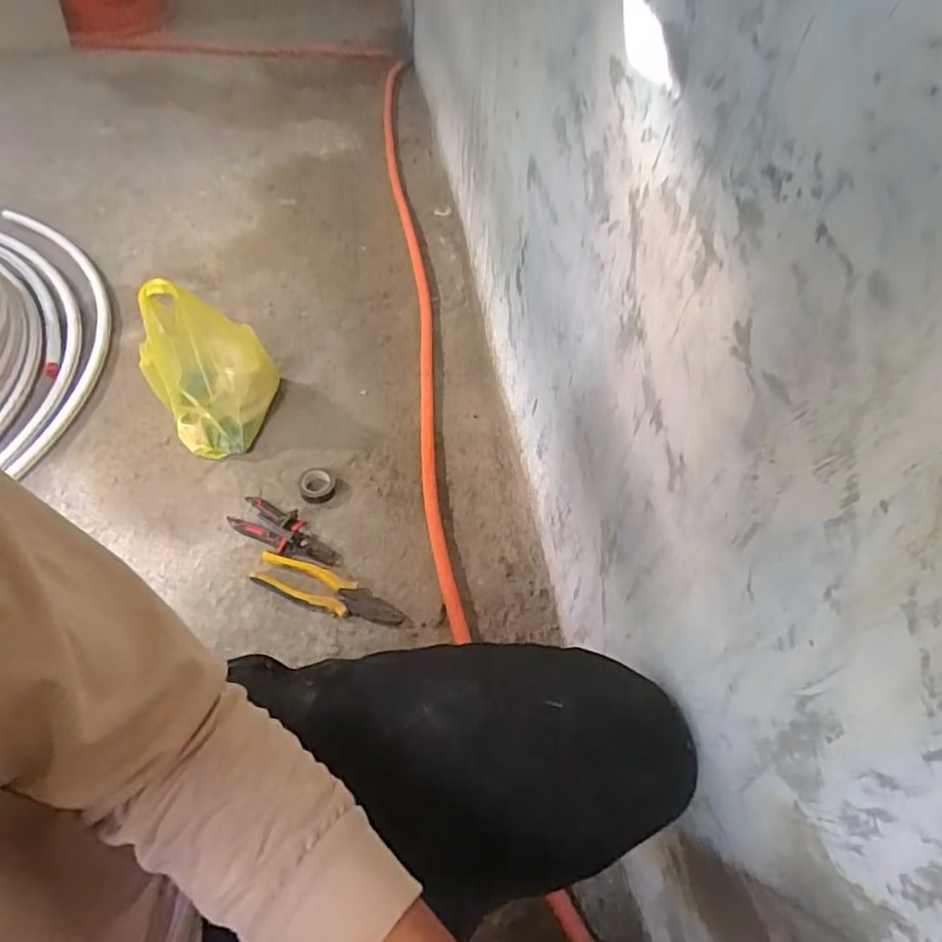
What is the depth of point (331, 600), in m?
0.814
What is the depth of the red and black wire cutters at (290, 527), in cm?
87.3
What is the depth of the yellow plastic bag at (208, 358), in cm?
92.2
